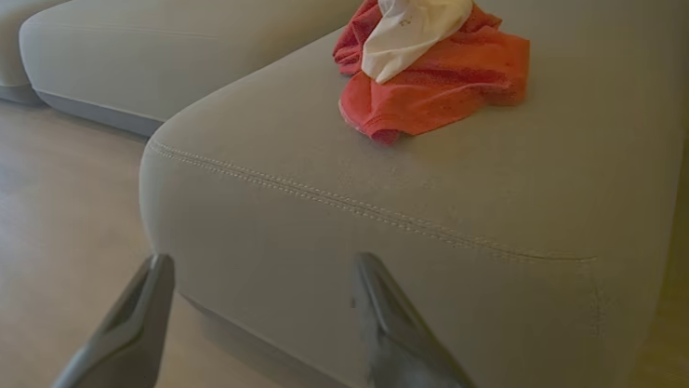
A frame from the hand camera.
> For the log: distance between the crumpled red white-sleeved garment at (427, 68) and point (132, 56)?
33.2 inches.
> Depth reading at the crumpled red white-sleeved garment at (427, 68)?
19.2 inches.
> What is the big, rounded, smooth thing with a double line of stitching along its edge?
It's an upholstered seat, like part of a sofa or an ottoman.
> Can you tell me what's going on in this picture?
A gripper with two dark fingers is facing a grey-green upholstered seat that has crumpled red-orange and off-white fabric lying on it.
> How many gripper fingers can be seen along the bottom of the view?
There are two gripper fingers.
